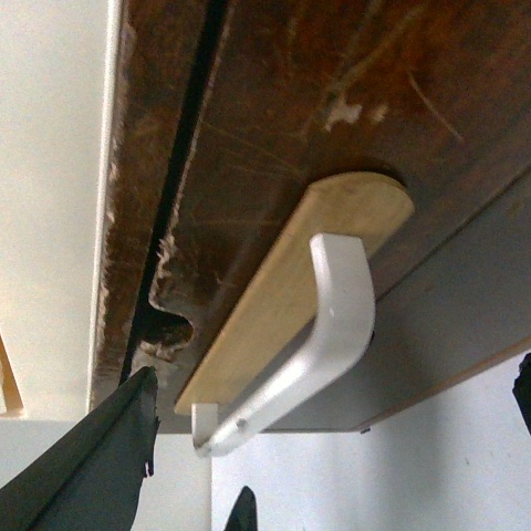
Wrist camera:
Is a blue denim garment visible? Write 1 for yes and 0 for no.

0

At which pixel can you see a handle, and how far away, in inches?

(x=315, y=344), 4 inches

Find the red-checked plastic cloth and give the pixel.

This image doesn't seem to have a red-checked plastic cloth in it.

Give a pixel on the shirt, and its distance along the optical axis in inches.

This photo doesn't show any shirt.

